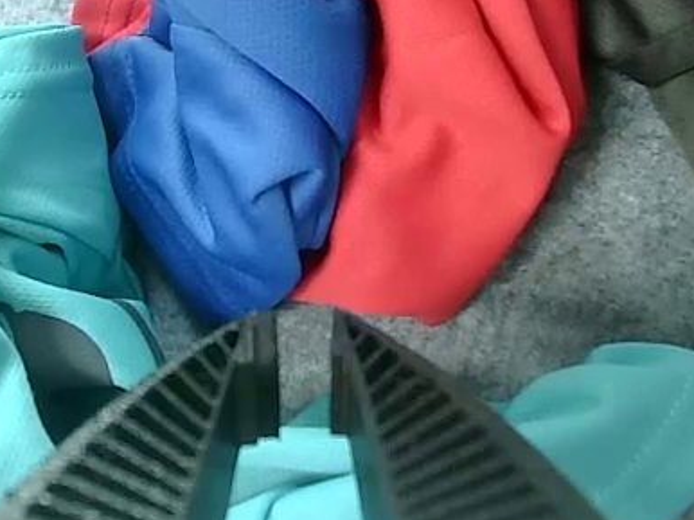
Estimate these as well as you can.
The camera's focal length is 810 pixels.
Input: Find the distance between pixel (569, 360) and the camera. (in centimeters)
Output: 21.8 centimeters
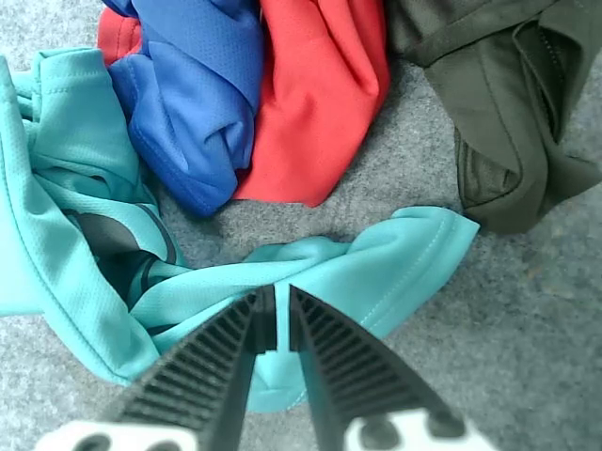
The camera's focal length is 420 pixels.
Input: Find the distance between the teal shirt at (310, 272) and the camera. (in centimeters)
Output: 17.2 centimeters
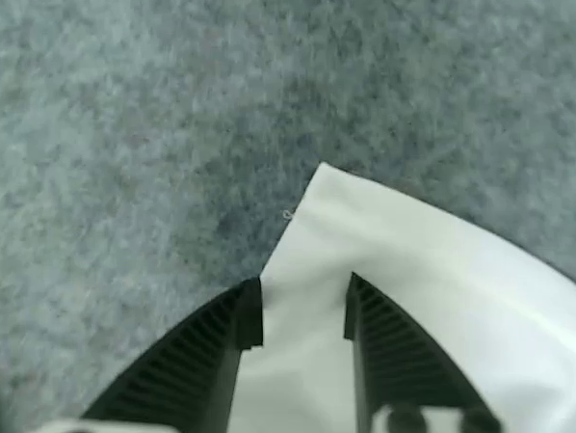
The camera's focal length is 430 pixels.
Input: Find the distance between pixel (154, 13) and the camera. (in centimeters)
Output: 11.9 centimeters
